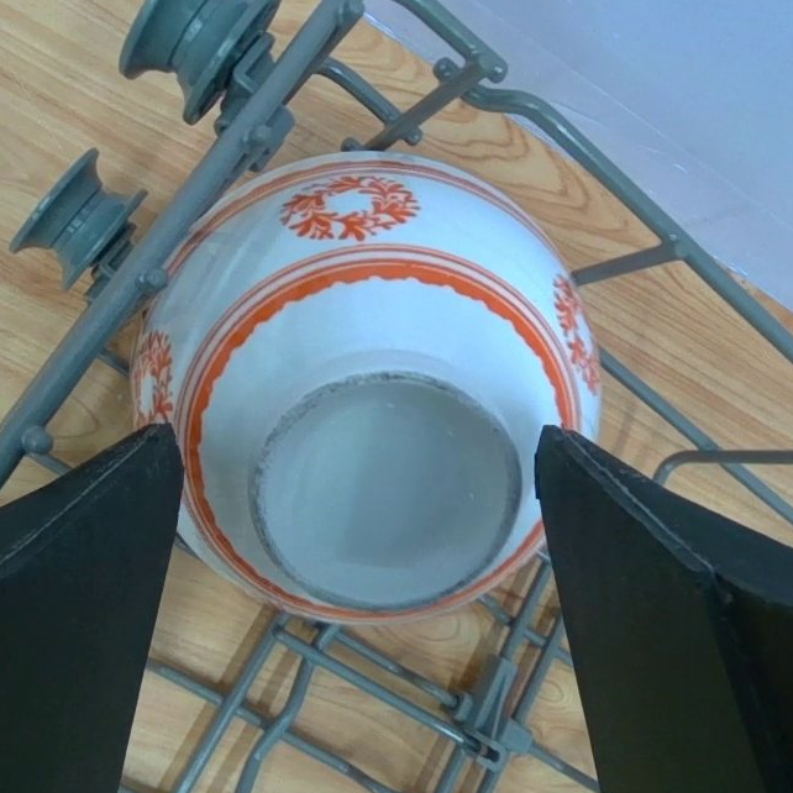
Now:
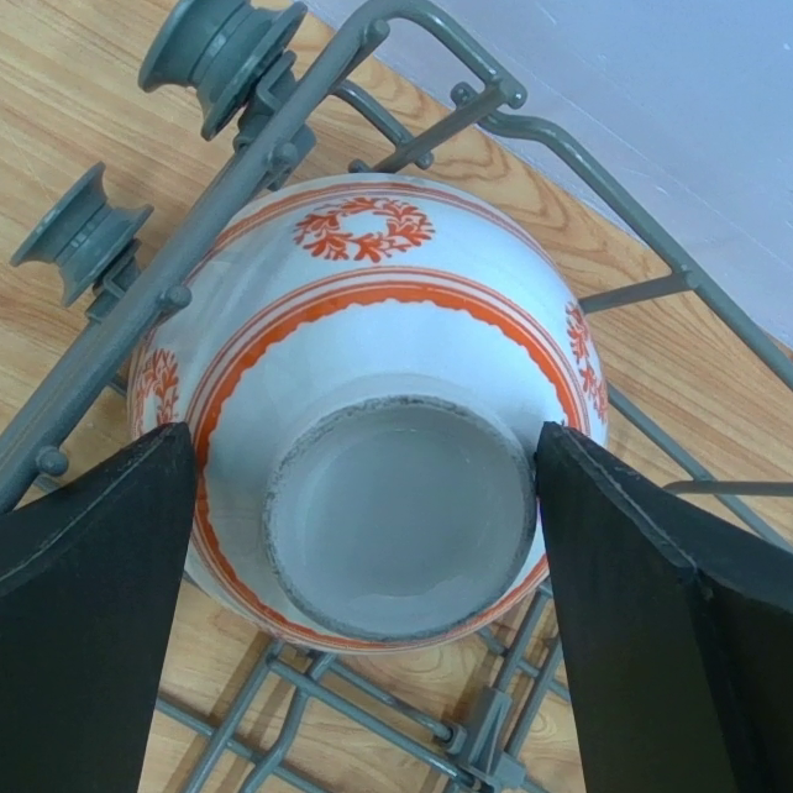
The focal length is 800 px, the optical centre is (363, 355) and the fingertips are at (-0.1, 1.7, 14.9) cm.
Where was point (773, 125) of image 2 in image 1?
[790, 102]
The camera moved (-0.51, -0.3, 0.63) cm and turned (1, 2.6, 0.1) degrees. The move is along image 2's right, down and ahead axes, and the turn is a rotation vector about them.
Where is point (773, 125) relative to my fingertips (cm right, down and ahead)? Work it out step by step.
Match in image 1: (790, 102)
Lens distortion: small
Without the rotation = (790, 102) rotated by (-1, -2.6, -0.1) degrees = (742, 122)
Parallax in x = 742 - 773 = -31 px
Pixels from centre = 742 - 363 = 379 px
Depth = (focal length * move right - pixels from centre * move ahead) / parallax = (800 * (-0.51) - 379 * 0.63) / (-31) = (-408 - 238.77) / (-31) = -646.77 / (-31) = 20.9 cm
Right of the camera = (x - centre x) * depth / focal length = (773 - 363) * 20.9 / 800 = 10.7 cm
Down from the camera = (y - centre y) * depth / focal length = (125 - 355) * 20.9 / 800 = -6.0 cm
Offset = (right, down, depth) - fingertips = (10.7, -6.0, 20.9) - (-0.1, 1.7, 14.9) = (10.8, -7.7, 6.0) cm
Between the fingers? no
